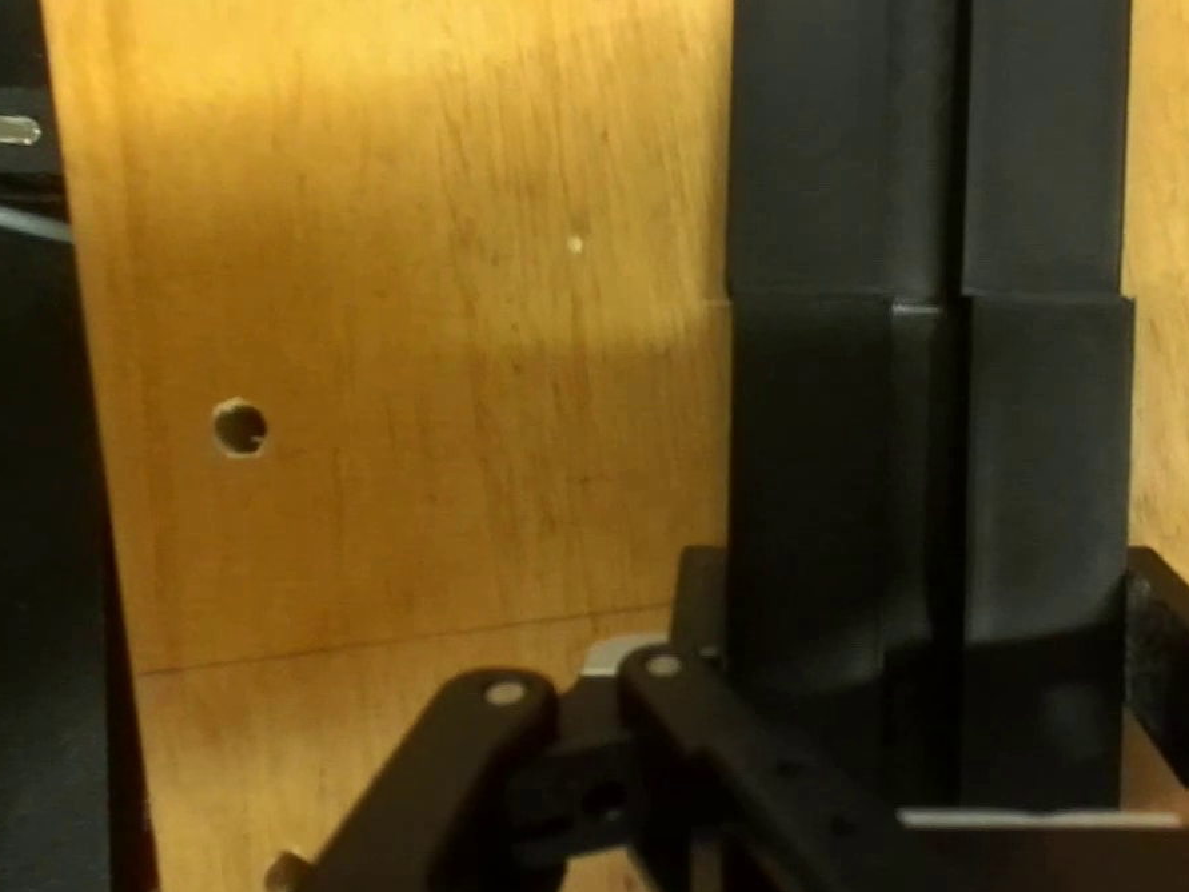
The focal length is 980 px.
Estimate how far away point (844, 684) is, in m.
0.142
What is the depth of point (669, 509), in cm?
17.3
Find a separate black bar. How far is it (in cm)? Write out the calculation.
Position in the image: (1050, 22)
Opposite edges: (968, 392), (1130, 393)
Apparent size = sqrt((1130 - 968)^2 + (393 - 392)^2) = 162 px
Physical size ≈ 2.4 cm
Depth = focal length * physical size / apparent size = 980 * 2.4 / 162 = 14.5 cm
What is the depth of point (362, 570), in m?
0.174
